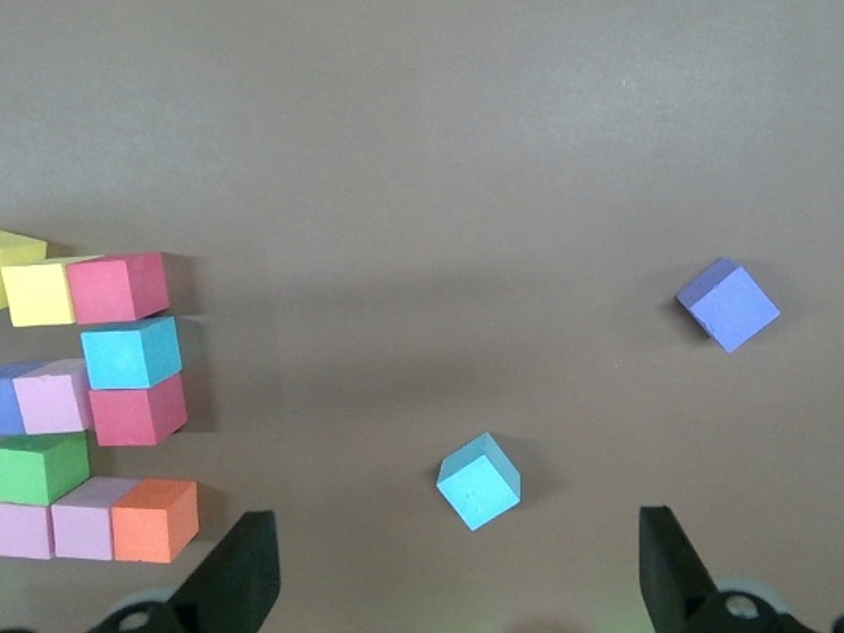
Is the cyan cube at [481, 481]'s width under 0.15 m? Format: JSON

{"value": true}

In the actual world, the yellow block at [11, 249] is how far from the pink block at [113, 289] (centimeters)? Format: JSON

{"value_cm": 11.2}

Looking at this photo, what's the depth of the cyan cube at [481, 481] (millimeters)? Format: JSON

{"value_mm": 608}

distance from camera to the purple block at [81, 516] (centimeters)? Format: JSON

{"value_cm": 62.7}

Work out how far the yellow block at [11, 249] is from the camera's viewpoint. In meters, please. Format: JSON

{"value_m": 0.595}

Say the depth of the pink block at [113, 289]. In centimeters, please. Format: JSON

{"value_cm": 58.7}

